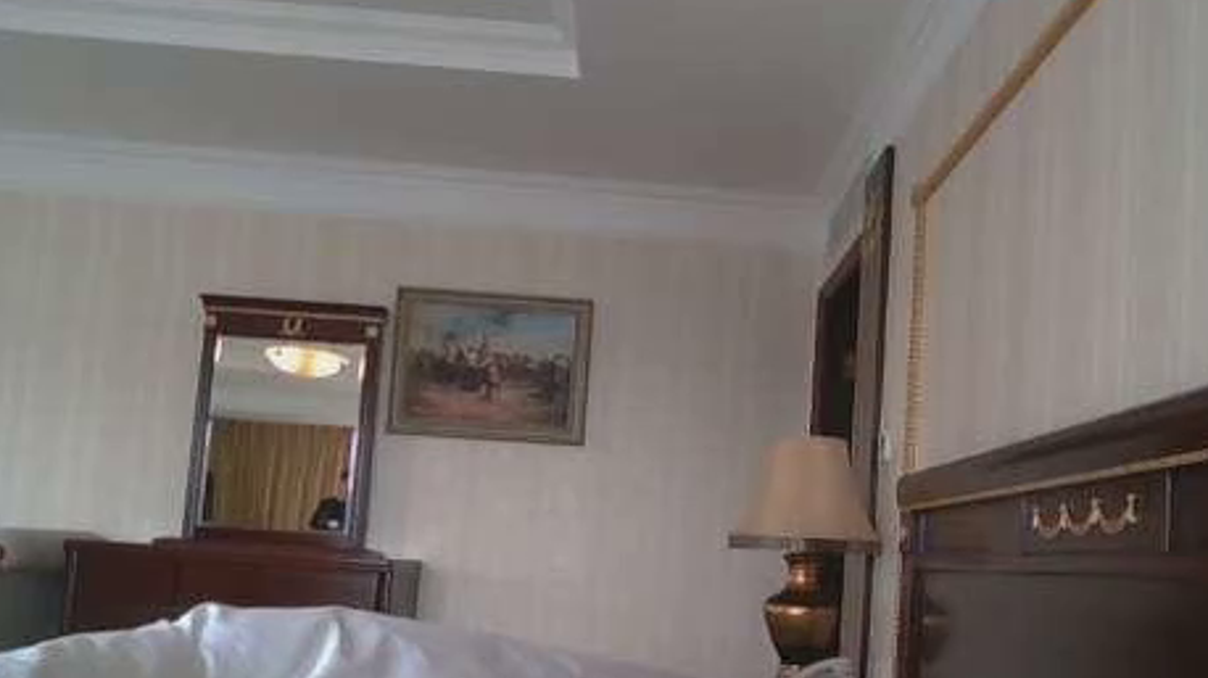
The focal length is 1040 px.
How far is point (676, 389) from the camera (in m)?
4.17
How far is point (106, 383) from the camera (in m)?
4.06
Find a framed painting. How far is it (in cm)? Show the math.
Position in the image: (494, 368)
Edge pixels: (394, 360), (586, 372)
Size in the image = sqrt((586 - 394)^2 + (372 - 360)^2) = 192 px
True size: about 76.6 cm
Depth = focal length * true size / size in the image = 1040 * 76.6 / 192 = 414.9 cm
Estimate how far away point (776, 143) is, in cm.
372.7
